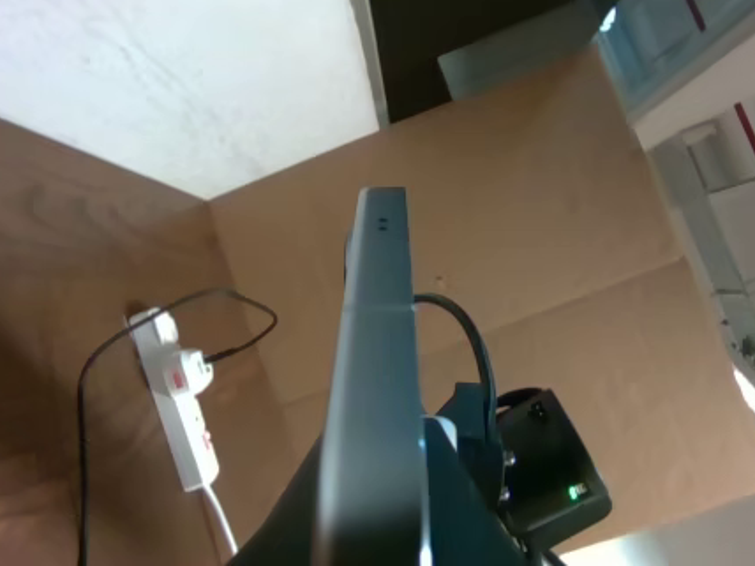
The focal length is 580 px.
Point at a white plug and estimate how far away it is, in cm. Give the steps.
Location: (179, 371)
Opposite edges: (160, 316), (214, 479)
Span in the image = sqrt((214 - 160)^2 + (479 - 316)^2) = 172 px
Actual span ≈ 19.7 cm
Distance = focal length * actual span / span in the image = 580 * 19.7 / 172 = 66.4 cm
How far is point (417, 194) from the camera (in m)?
1.047
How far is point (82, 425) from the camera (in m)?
0.501
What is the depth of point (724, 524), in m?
3.156
